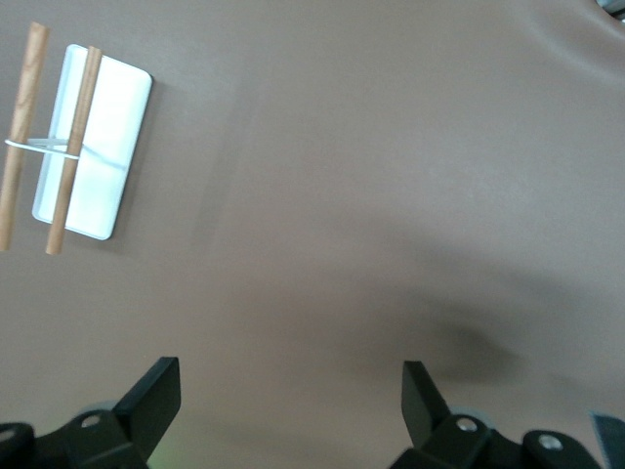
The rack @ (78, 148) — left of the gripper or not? yes
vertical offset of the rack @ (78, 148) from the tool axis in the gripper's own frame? Shift 5.5 inches up.
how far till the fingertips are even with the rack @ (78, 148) About 10.5 inches, forward only.
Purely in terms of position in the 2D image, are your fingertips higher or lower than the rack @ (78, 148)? The fingertips are lower in the 2D image.
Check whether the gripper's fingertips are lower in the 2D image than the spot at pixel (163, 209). Yes.
